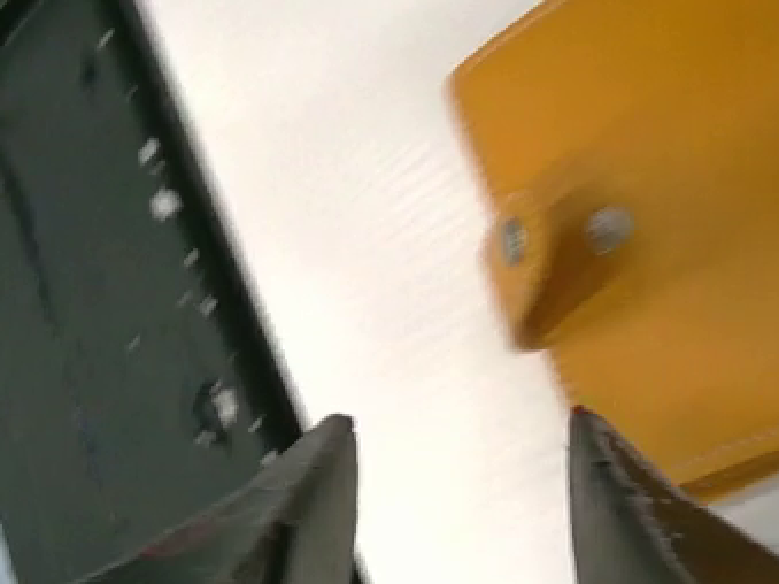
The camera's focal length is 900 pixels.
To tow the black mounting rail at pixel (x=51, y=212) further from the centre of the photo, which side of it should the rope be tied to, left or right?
Left
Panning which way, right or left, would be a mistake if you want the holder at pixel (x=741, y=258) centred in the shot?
Left
